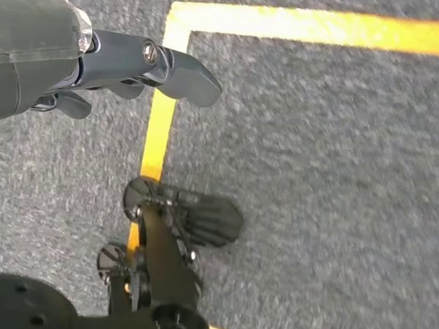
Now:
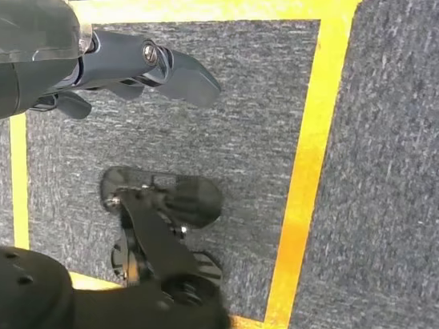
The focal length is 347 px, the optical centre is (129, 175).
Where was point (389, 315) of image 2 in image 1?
out of view
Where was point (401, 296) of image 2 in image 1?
out of view
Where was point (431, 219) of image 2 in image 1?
out of view
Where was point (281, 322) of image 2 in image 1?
out of view
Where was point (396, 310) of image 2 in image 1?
out of view
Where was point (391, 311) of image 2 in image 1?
out of view
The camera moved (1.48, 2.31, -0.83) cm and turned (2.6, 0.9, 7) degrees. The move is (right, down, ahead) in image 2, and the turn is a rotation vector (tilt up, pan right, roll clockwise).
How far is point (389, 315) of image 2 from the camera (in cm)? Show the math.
In image 1: out of view, so can't triangulate
Estimated depth ≈ 10.9 cm
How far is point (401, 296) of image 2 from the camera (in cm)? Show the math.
In image 1: out of view, so can't triangulate
Estimated depth ≈ 10.6 cm
